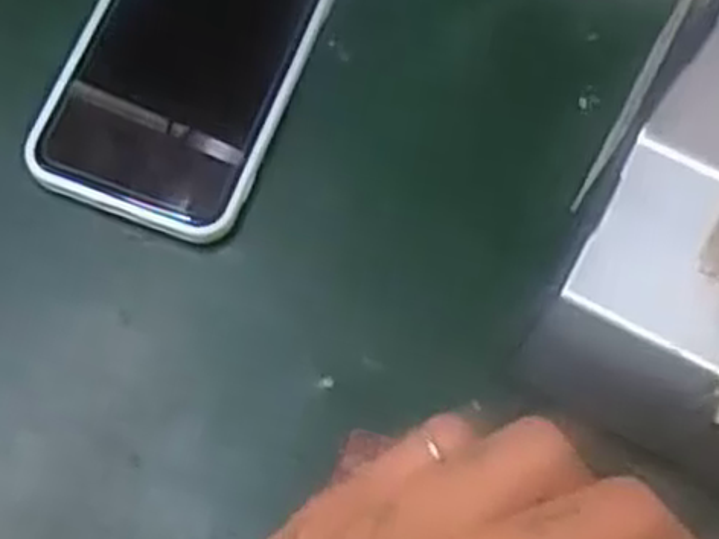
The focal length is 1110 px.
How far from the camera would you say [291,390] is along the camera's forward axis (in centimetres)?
35.2

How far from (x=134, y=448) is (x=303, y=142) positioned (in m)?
0.120

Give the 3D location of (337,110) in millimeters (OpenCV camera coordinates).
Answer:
(-8, -55, 388)

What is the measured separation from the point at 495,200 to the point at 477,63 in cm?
5.3

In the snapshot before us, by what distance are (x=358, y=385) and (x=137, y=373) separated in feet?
0.230

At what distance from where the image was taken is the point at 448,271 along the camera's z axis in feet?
1.221

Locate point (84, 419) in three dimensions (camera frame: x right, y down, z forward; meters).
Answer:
(-0.085, 0.047, 0.340)

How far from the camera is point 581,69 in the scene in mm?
394

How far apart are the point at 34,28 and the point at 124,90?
4.9cm

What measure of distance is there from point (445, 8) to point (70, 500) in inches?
8.49

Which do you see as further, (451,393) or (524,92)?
(524,92)

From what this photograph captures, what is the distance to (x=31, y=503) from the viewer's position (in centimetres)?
32.7

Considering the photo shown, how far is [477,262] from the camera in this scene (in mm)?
373

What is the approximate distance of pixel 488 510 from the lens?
257mm

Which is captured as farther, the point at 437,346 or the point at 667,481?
the point at 437,346

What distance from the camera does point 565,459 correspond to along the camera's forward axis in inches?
10.55

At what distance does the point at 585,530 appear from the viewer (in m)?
0.253

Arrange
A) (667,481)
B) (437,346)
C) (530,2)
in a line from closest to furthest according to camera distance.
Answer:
1. (667,481)
2. (437,346)
3. (530,2)

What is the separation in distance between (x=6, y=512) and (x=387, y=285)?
0.139 metres

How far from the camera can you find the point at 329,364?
357 millimetres

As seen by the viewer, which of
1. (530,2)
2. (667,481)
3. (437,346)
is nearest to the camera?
(667,481)

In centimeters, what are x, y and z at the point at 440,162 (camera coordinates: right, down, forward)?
(2.8, -3.7, 38.6)

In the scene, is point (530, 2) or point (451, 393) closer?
point (451, 393)
